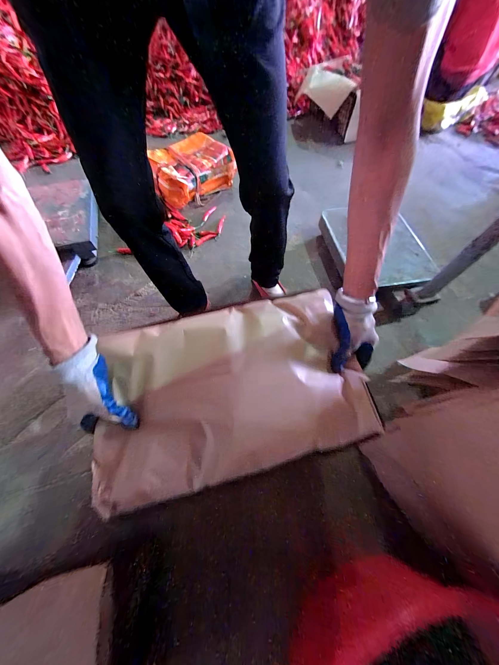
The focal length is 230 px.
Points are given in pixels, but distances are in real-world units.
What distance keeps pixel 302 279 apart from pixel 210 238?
0.429 meters

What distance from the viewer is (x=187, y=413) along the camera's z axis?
34.9 centimetres

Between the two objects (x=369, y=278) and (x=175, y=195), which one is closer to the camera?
(x=369, y=278)

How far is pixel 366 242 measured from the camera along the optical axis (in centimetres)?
33.5

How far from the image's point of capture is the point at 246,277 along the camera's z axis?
0.868 m

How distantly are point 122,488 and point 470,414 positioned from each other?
0.554 m

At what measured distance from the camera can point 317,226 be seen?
1.356 metres

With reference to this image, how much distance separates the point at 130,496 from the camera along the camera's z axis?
0.305 meters

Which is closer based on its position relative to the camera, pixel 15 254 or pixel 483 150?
pixel 15 254

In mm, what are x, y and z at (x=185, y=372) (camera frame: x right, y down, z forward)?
(-107, 67, 374)

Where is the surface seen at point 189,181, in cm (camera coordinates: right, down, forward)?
(-26.3, -66.0, 98.5)

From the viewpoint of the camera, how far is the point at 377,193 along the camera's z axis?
296mm

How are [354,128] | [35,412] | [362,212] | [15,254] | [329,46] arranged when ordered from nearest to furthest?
[15,254] → [362,212] → [35,412] → [354,128] → [329,46]

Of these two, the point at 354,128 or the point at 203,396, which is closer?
the point at 203,396

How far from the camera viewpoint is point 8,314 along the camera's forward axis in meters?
0.787

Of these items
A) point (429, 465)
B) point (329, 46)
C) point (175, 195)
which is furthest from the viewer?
point (329, 46)

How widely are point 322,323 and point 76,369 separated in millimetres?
396

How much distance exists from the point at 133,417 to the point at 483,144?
226.8 centimetres

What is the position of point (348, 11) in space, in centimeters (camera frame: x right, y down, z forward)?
(71.8, -232.9, 163.4)

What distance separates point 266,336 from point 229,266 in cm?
57.2

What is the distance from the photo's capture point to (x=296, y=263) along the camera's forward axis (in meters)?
0.983

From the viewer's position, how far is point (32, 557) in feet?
1.432

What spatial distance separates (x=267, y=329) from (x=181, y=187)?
3.028ft
